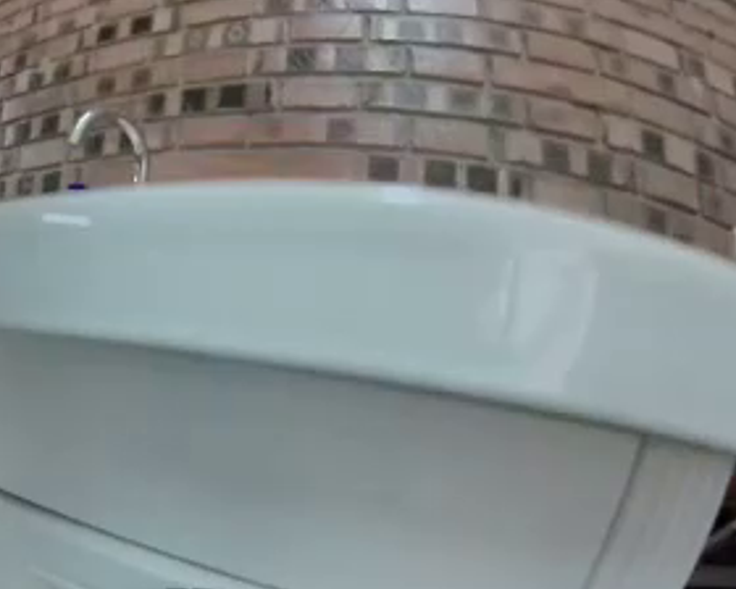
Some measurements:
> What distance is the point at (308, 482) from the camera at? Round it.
13 cm
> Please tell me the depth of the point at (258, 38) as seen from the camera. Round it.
65 cm
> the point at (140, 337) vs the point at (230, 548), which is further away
the point at (230, 548)
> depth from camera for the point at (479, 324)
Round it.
11 cm
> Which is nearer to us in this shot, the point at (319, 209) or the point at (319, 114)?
the point at (319, 209)
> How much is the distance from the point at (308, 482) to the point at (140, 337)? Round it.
8 cm
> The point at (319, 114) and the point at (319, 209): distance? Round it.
60 cm
